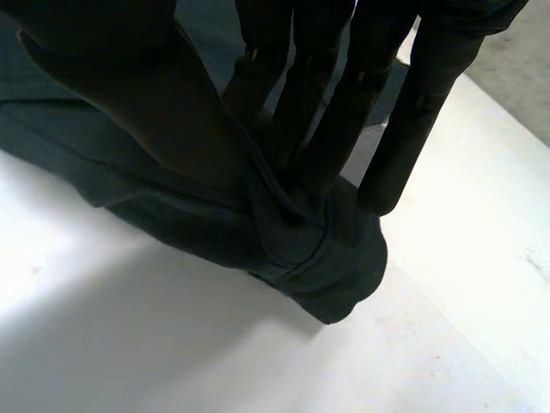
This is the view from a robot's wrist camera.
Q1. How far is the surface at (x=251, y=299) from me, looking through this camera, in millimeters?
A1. 182 mm

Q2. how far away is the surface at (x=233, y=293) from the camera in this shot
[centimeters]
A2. 18 cm

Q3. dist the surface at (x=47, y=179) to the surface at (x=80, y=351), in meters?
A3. 0.09 m

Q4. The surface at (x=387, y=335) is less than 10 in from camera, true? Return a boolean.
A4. true

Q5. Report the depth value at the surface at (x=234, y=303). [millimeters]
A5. 177 mm

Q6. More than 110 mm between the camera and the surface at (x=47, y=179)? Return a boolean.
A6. true

